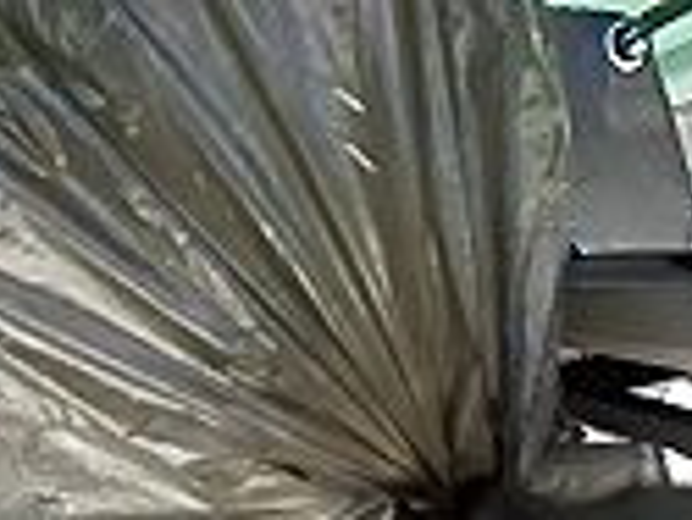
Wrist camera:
Give the depth of the bag at pixel [296, 240] relative to the camera. In centimetres, please.
Answer: 13.5
What's the depth to the point at [589, 157], in centimetres?
Answer: 54.8
how far apart the point at [412, 428] and the bag at pixel [296, 240]
In centimetres, please.
Answer: 5.9
I'd like the distance from the camera to the point at [600, 113]. In centimetres, please.
Answer: 54.3
Is the point at [412, 428] less than 20 cm out from the lens? Write 1 for yes and 0 for no.
Answer: 1
What's the depth of the point at [656, 74] in this frame, in centimetres?
Answer: 56.2
How far from the camera would you say the point at [285, 246] is, in centimetres?
Answer: 13.5
How far is the point at [351, 423] from me, looking through this camera, in centimetres?
Answer: 13.4
